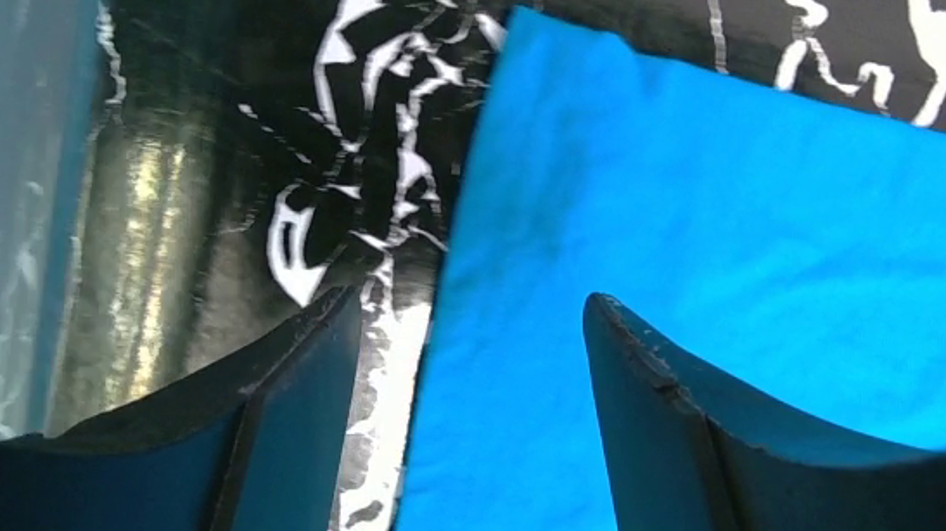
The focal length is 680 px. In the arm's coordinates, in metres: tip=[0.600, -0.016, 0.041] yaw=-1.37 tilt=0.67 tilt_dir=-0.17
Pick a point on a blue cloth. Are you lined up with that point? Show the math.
Blue cloth: at (837, 255)
Spot straight below the gripper: (450, 270)
Error right in the image: about 0.116 m
Error up in the image: about -0.003 m
Image right, in the arm's axes = (cos(yaw), sin(yaw)) = (cos(-1.37), sin(-1.37)) = (0.199, -0.980)
Image up, in the arm's axes = (-sin(yaw), cos(yaw)) = (0.980, 0.199)
Move = error right * image right + error up * image up = 0.116 * (0.199, -0.980) + (-0.003) * (0.980, 0.199) = (0.020, -0.114) m
New position = tip + move = (0.600, -0.016) + (0.020, -0.114) = (0.620, -0.130) m
Distance to move = sqrt(0.020^2 + (-0.114)^2) = 0.116 m
Lined up (within 0.02 m)? 0.116 >= 0.02, so no
